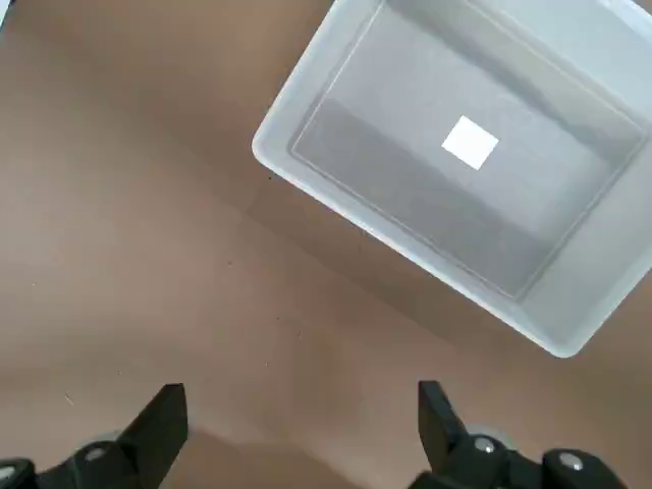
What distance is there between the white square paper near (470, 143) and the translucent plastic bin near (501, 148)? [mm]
~32 mm
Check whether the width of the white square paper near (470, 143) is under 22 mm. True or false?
false
